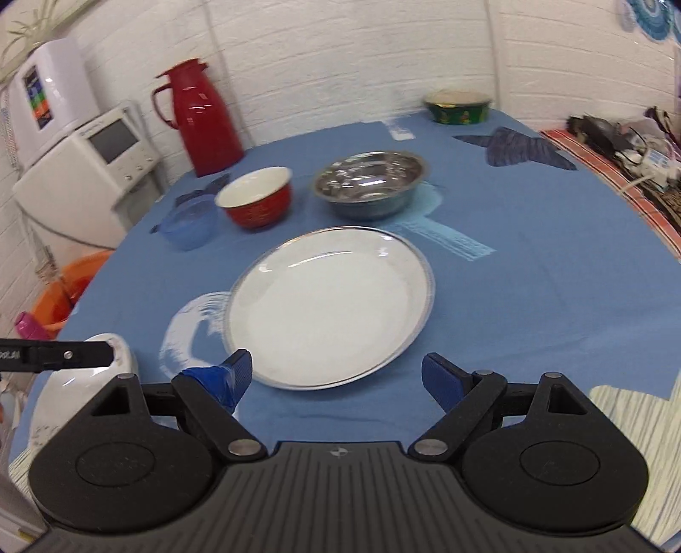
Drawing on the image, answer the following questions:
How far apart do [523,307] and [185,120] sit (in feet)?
2.528

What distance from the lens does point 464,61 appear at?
0.620 meters

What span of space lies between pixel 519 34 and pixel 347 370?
0.892 meters

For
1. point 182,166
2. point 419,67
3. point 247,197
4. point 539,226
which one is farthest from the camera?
point 182,166

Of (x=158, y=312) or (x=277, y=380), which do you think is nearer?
(x=277, y=380)

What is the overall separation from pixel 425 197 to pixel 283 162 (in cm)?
35.2

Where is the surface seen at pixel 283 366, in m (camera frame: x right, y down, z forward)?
(-0.044, 0.069, 0.239)

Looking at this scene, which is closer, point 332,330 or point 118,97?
point 332,330

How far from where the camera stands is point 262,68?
652 millimetres

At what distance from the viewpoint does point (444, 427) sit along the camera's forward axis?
0.063 metres

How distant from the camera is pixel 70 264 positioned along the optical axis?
2.396ft

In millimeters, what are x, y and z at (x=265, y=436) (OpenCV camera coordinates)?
(-55, 116, 207)

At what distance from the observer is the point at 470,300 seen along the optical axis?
0.258m

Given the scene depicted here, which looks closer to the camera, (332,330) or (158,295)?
(332,330)

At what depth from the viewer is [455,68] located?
63.6 cm

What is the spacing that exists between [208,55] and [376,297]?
2.526 ft

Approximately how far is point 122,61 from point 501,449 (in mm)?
1052

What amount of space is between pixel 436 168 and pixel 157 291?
17.34 inches

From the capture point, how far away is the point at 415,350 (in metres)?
0.234

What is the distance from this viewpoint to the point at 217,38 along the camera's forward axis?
1.918ft

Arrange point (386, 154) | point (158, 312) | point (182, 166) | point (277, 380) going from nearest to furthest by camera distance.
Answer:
point (277, 380) → point (158, 312) → point (386, 154) → point (182, 166)

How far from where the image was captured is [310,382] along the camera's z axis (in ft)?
0.693

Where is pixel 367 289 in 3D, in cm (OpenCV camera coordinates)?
(2.4, 1.1, 28.1)
